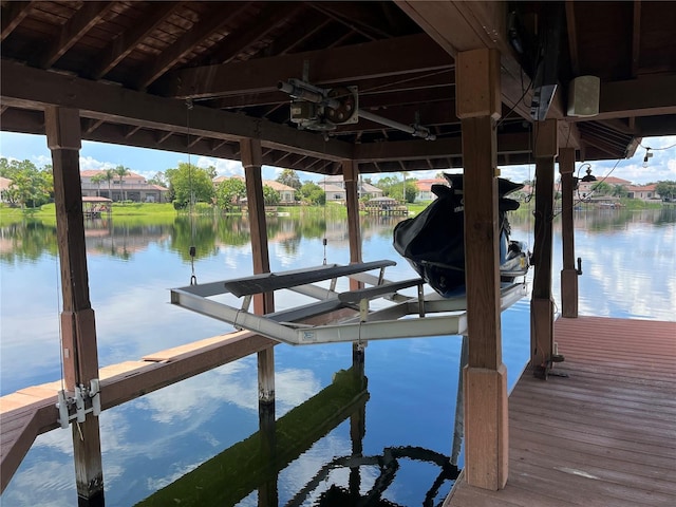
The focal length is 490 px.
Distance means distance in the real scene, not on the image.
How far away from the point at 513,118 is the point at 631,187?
24918mm

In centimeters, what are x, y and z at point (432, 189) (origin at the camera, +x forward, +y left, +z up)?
(507, -98, 66)

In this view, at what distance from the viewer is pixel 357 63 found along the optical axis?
398 cm

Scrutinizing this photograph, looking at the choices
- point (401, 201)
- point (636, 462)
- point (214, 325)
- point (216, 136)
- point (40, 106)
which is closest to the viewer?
point (636, 462)

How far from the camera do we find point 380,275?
5828 mm

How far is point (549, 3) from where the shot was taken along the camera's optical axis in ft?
8.77

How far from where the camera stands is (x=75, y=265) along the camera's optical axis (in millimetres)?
4297

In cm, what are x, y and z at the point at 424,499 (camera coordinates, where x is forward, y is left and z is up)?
(558, -98, -280)

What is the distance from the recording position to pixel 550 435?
143 inches

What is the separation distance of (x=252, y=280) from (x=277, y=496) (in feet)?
9.93

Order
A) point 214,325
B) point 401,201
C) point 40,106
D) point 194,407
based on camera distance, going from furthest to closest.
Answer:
point 401,201
point 214,325
point 194,407
point 40,106

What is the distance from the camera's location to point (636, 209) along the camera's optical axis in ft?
88.5

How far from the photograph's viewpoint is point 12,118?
4941mm

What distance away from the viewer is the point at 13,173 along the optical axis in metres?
19.9

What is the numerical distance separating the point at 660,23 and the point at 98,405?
5.26m

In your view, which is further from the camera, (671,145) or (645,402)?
(671,145)

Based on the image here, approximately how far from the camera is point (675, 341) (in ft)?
20.6

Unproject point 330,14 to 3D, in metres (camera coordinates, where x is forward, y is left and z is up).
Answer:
(3.66, 0.06, 1.79)

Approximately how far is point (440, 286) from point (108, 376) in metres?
3.31

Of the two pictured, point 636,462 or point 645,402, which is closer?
point 636,462

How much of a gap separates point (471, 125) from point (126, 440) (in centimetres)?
671

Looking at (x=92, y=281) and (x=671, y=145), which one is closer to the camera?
(x=671, y=145)

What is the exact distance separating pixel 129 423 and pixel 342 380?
385 centimetres
